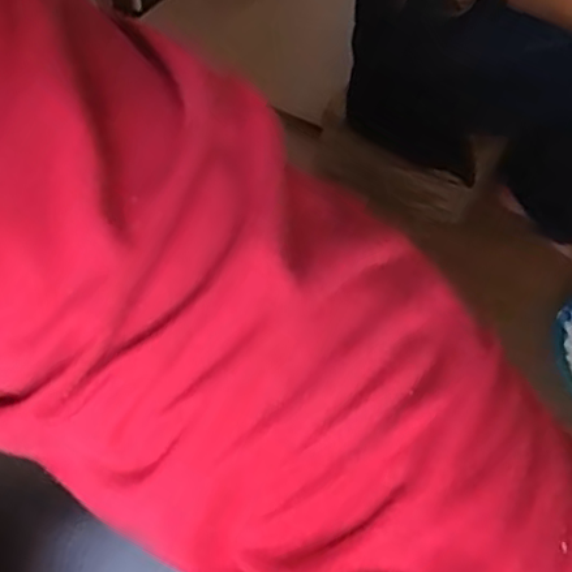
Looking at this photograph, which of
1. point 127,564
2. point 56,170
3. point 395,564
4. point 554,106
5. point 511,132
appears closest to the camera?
point 56,170

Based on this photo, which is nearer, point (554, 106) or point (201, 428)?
point (201, 428)

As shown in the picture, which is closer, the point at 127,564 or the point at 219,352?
the point at 219,352

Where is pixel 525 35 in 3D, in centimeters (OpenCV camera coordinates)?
(23.5, -24.4, 74.6)

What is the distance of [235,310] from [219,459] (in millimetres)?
42

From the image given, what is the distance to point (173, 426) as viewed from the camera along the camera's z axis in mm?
182

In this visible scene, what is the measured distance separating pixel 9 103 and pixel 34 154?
0.035 feet

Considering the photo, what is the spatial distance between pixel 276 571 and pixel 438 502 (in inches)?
2.02

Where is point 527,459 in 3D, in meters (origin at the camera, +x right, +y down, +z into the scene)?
(0.060, 0.043, 0.183)

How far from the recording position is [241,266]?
169 mm

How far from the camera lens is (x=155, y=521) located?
209 mm

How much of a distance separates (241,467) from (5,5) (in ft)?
0.381

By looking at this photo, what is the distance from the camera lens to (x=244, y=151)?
0.186 metres

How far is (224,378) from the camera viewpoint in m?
0.175

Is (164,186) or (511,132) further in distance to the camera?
(511,132)

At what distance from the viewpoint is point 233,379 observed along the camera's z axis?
0.576ft

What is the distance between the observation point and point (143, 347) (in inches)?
6.63

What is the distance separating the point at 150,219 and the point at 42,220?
0.073 feet

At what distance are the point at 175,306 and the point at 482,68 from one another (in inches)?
29.45

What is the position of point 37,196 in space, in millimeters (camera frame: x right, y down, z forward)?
(-52, -18, 159)

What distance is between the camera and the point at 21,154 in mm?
157

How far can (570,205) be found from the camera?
3.083 ft

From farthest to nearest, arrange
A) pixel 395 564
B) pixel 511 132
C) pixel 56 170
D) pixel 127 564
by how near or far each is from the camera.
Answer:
pixel 511 132, pixel 127 564, pixel 395 564, pixel 56 170
